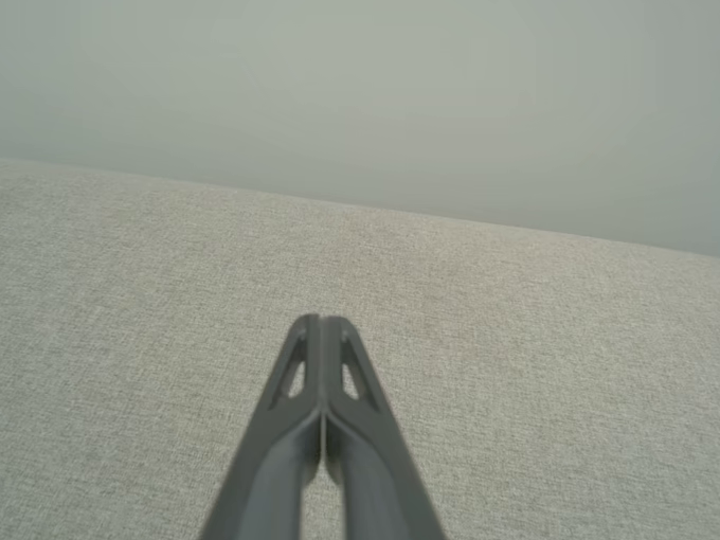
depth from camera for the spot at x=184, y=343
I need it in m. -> 0.282m.
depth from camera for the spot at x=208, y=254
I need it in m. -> 0.354m.
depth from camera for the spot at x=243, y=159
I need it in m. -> 0.677m.
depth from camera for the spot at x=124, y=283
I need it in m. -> 0.316m.
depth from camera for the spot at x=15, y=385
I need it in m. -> 0.243m.
